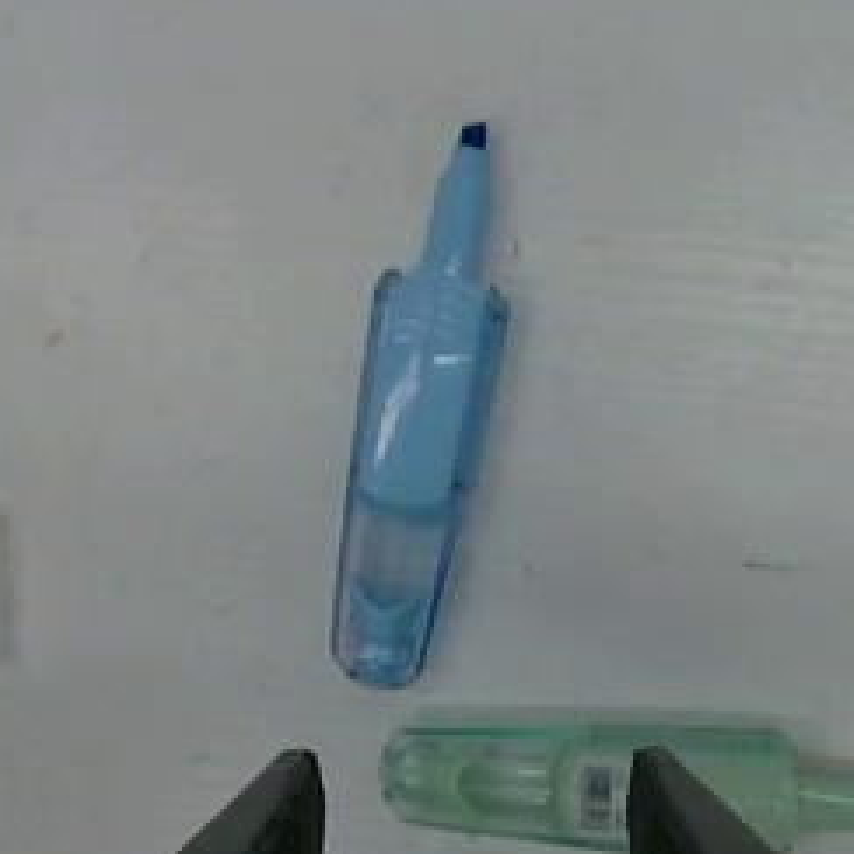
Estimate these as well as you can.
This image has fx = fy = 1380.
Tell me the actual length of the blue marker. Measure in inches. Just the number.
4.4
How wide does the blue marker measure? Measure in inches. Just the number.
1.0
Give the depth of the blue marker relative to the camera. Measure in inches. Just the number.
10.6
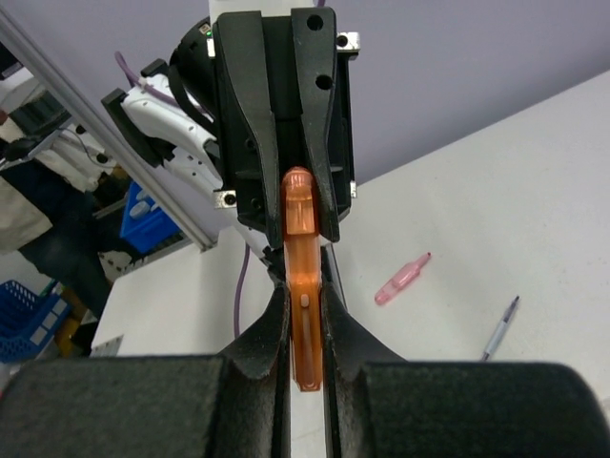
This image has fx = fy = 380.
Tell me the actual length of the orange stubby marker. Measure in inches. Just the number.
3.0
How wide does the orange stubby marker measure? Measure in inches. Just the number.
0.5
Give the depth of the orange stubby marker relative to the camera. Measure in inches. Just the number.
4.9
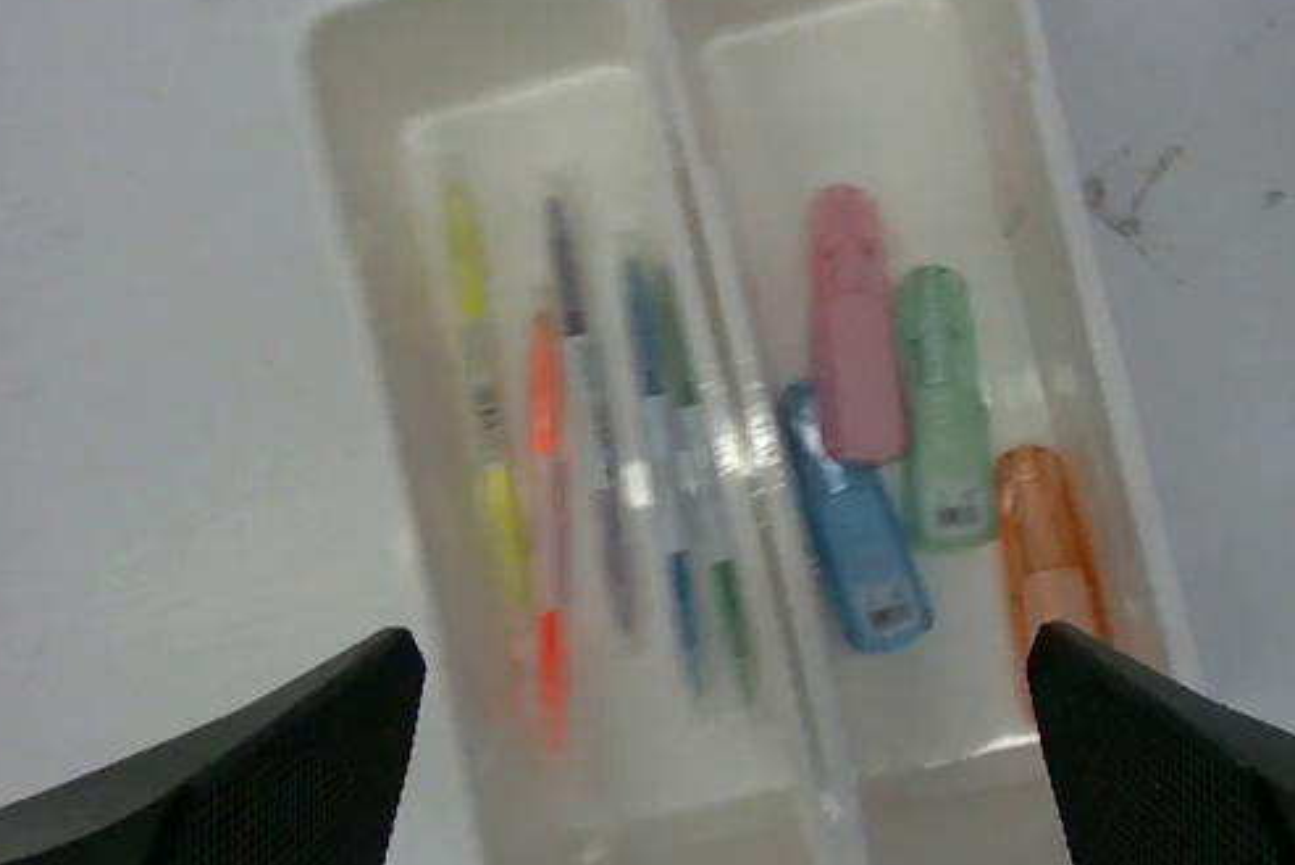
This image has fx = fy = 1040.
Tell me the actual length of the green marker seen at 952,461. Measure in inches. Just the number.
3.4
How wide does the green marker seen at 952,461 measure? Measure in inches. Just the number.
0.9
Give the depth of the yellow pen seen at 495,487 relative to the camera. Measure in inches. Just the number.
13.0
